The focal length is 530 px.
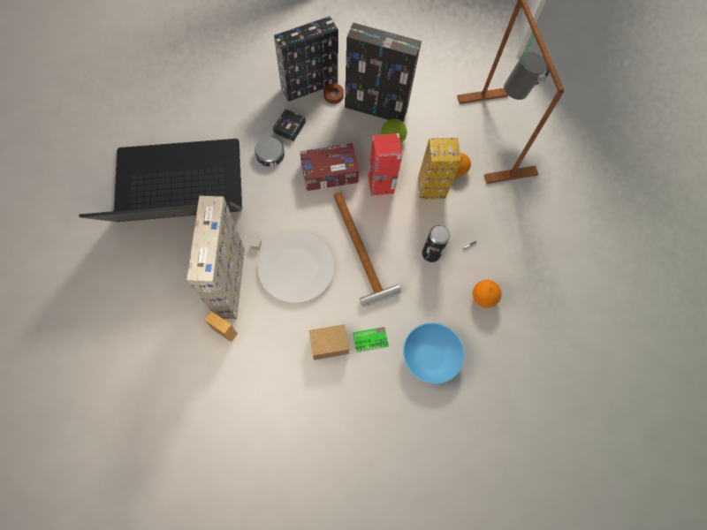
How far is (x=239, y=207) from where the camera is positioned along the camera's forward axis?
56.99 inches

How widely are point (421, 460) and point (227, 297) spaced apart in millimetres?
609

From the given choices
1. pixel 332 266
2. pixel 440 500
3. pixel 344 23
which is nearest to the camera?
pixel 440 500

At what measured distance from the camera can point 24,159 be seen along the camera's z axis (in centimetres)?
153.6

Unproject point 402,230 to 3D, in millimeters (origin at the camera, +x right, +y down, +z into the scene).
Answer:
(139, -99, 1494)

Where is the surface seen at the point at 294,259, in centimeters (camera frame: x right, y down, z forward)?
(-16.1, -1.6, 144.7)

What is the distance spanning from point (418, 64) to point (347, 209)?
0.59 meters

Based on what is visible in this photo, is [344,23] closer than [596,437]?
No

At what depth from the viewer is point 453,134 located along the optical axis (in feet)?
5.31

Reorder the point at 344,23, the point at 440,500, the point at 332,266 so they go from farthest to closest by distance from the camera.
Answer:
1. the point at 344,23
2. the point at 332,266
3. the point at 440,500

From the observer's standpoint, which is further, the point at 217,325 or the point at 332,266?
the point at 332,266

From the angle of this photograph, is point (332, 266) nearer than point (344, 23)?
Yes

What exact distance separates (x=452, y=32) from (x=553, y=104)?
2.172 feet

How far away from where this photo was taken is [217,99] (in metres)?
1.64

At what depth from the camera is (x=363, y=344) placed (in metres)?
1.37

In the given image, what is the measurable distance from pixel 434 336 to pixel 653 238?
713mm

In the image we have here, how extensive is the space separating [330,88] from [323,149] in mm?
263

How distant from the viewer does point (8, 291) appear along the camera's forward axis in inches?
54.77

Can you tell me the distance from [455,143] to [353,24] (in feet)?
1.36

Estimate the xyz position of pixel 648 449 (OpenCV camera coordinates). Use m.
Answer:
(0.725, 0.453, 1.301)

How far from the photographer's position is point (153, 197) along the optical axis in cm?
149.1

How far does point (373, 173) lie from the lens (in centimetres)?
142.8

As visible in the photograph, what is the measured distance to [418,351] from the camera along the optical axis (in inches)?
53.77
